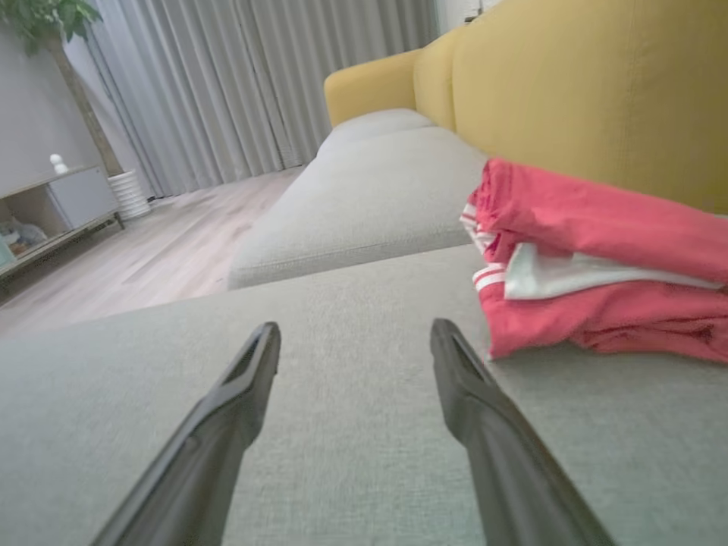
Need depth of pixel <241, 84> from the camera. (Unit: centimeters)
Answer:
Somewhere near 334.7 cm.
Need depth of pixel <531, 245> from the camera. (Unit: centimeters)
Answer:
Somewhere near 22.2 cm.
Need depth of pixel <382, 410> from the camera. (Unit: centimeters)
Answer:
Somewhere near 21.3 cm.
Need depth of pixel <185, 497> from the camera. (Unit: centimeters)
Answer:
Somewhere near 5.7 cm.
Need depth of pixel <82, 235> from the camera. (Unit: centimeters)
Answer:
Somewhere near 294.2 cm.
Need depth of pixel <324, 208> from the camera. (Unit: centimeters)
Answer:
Somewhere near 70.6 cm.
